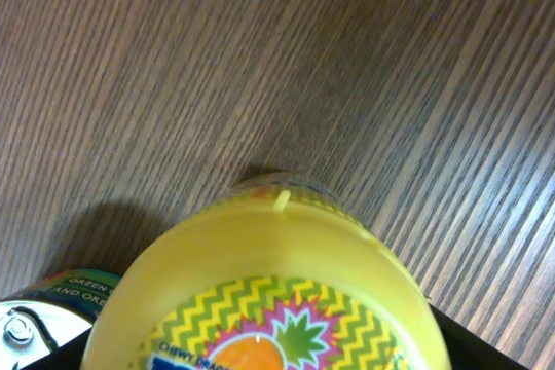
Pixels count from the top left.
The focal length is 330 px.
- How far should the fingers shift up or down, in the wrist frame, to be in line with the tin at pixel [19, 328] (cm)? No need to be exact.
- Estimate: 2 centimeters down.
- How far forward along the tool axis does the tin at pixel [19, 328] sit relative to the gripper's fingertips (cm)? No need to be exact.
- The tin at pixel [19, 328] is 1 centimeter ahead.
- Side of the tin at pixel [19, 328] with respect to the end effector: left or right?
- Should be left.
